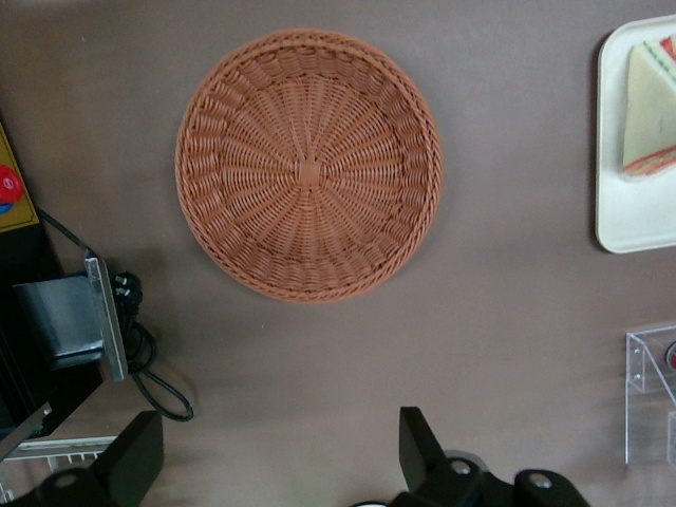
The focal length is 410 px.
How far from the camera would you say the basket is, in cm? Number only.
=> 48.3
I'm curious how wide the basket is. I need it in cm. Number only.
=> 28.9
What's the z-distance of the layered triangular sandwich from the camera, in cm? Number only.
=> 47.8
